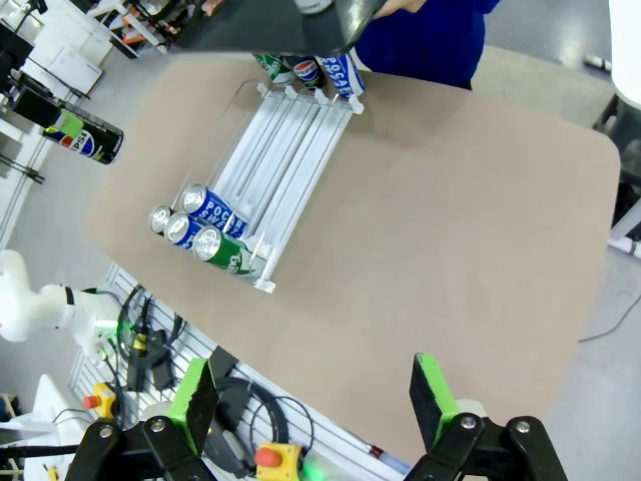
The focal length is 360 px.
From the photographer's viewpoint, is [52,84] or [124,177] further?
[52,84]

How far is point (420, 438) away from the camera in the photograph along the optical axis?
17.92 inches

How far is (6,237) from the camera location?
3.083m

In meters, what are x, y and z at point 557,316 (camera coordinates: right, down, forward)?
(0.328, 0.091, 0.430)

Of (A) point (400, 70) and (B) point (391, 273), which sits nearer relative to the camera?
(B) point (391, 273)

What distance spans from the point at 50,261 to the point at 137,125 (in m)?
2.430

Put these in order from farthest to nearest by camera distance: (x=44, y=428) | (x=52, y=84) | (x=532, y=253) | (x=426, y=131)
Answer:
(x=52, y=84) > (x=44, y=428) > (x=426, y=131) > (x=532, y=253)

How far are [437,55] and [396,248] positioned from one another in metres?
0.437

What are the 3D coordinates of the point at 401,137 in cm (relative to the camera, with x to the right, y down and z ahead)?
(13.5, -19.2, 59.3)

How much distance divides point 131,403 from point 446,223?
2.892ft

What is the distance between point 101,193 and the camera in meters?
0.905

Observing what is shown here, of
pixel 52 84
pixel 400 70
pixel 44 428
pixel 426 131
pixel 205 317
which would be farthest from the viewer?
pixel 52 84

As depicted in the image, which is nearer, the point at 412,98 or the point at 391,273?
the point at 391,273

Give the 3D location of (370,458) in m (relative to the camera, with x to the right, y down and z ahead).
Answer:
(0.090, 0.384, 0.598)

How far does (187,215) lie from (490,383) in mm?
506

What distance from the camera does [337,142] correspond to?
2.097 feet

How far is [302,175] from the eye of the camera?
64.0 centimetres

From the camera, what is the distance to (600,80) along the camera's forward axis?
1.282 meters

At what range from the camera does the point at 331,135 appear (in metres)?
0.642

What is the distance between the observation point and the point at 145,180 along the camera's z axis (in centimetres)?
83.1

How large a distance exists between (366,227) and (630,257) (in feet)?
4.275

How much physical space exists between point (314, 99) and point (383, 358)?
1.630 feet

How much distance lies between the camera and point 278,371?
0.563 metres
